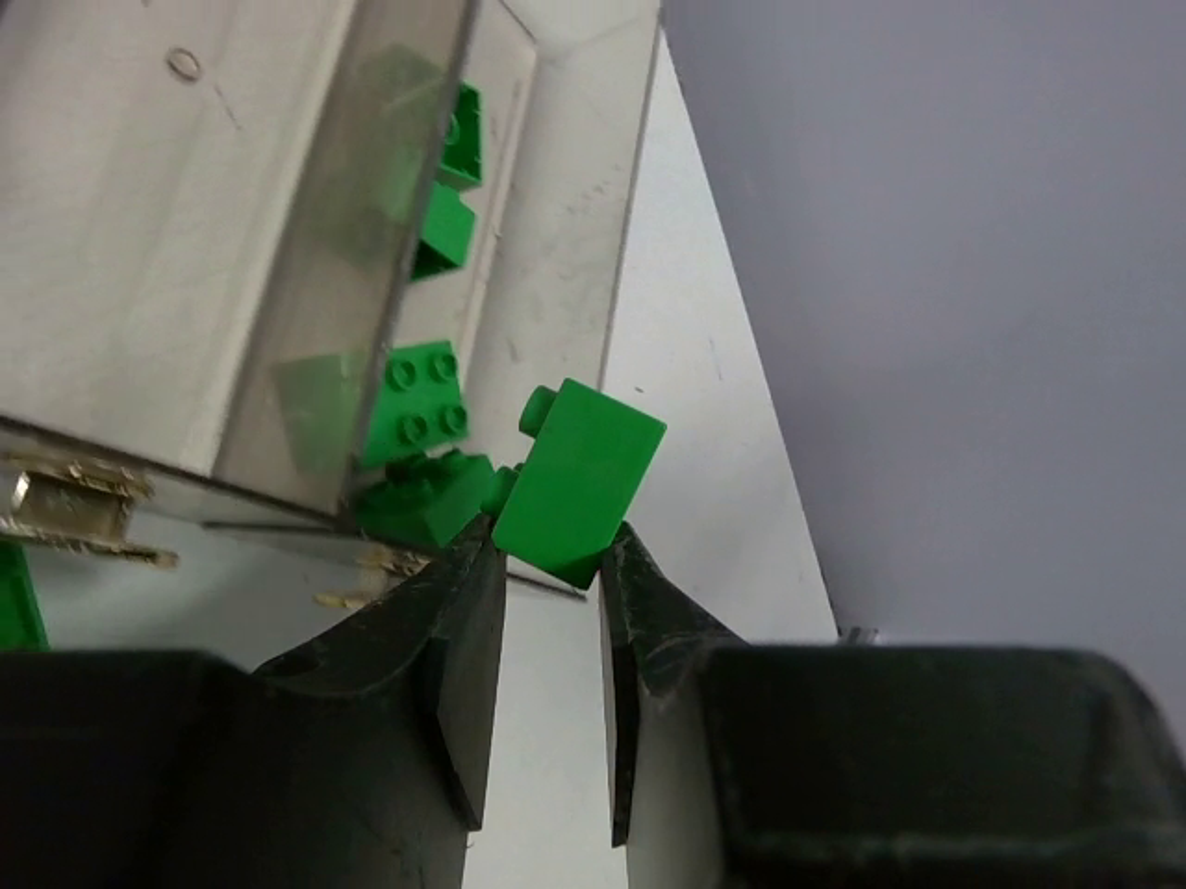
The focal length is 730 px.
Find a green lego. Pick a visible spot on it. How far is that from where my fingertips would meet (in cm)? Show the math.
Where the fingertips would meet: pixel (552, 533), depth ≈ 14.9 cm
Green lego: pixel (562, 504), depth ≈ 12.4 cm
Forward = object depth - fingertip depth = 12.4 - 14.9 = -2.5 cm
Right of the fingertips ≈ 0.2 cm
Down from the fingertips ≈ -0.8 cm
Straight-line distance = sqrt(forward^2 + right^2 + down^2) = sqrt((-2.5)^2 + 0.2^2 + (-0.8)^2) = 2.6 cm
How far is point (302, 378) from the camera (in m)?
0.172
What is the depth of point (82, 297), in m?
0.165
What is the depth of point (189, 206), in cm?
18.4
